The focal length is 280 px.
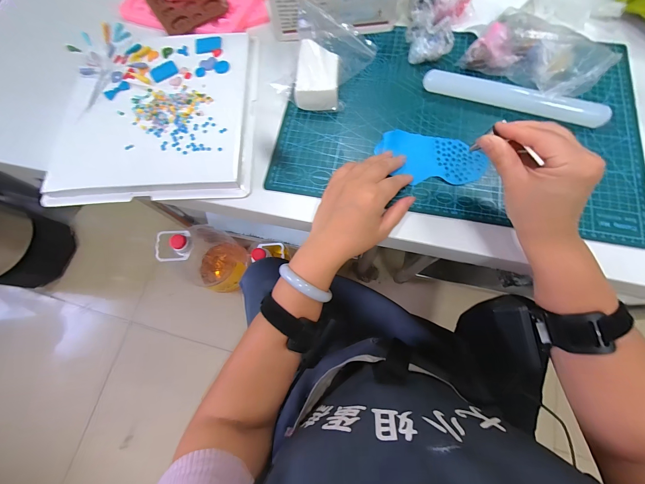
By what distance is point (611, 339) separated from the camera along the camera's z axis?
0.766ft

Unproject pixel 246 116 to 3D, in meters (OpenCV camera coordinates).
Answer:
(-0.103, -0.172, 0.376)

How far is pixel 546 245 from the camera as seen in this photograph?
0.816 ft

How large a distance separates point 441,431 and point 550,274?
0.556 feet

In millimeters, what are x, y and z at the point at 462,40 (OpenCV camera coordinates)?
(202, -292, 400)

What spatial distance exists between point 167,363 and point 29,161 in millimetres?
1039

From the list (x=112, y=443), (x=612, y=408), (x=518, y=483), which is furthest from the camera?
(x=112, y=443)

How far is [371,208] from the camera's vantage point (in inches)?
11.03

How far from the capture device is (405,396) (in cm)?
27.9

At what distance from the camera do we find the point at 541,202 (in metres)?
0.24

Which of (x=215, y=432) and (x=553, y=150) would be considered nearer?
(x=553, y=150)

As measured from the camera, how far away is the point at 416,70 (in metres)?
0.39

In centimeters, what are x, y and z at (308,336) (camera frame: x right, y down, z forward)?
(-1.6, 10.4, 30.4)

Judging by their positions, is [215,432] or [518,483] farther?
[215,432]

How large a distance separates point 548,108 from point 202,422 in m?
0.53

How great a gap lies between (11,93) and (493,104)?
76.2cm

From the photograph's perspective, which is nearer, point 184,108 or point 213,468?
point 213,468

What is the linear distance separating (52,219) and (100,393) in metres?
0.74

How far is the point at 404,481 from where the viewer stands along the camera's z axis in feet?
0.59

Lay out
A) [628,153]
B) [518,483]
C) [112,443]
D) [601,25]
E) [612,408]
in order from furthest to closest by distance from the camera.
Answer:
[112,443] → [601,25] → [628,153] → [612,408] → [518,483]

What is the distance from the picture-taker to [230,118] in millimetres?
367

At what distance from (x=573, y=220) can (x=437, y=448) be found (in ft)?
0.71

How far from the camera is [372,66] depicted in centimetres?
39.7
